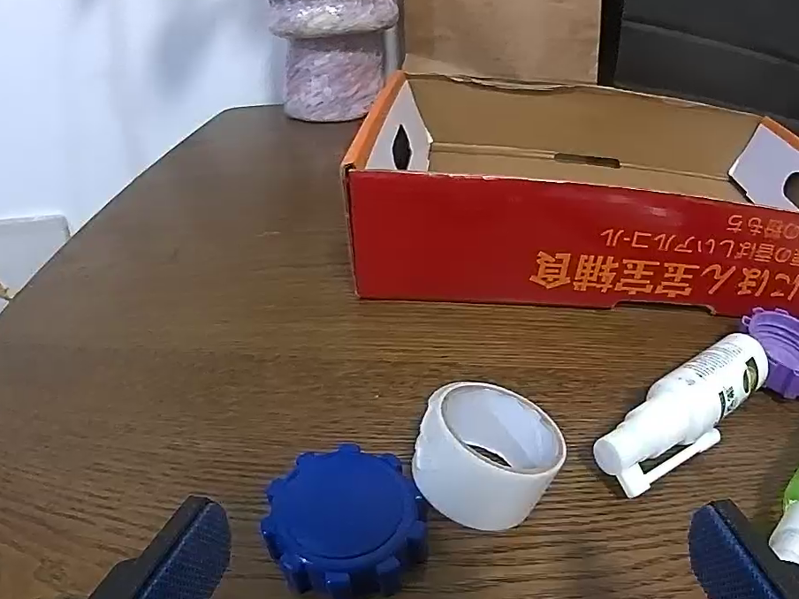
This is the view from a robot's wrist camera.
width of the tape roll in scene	4.2 cm
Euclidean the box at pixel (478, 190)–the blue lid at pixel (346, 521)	14.7 cm
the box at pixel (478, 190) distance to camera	22.9 cm
